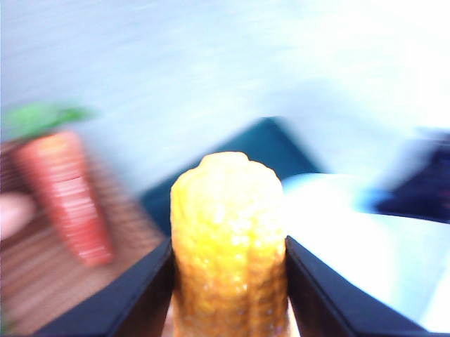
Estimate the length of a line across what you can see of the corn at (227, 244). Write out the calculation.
Physical span ≈ 3.7 cm
Edges: (172, 245), (284, 243)
Span in pixels = √((284 - 172)² + (245 - 243)²) = 112 px
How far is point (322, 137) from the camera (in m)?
0.539
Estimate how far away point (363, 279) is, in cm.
44.4
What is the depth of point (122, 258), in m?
0.344
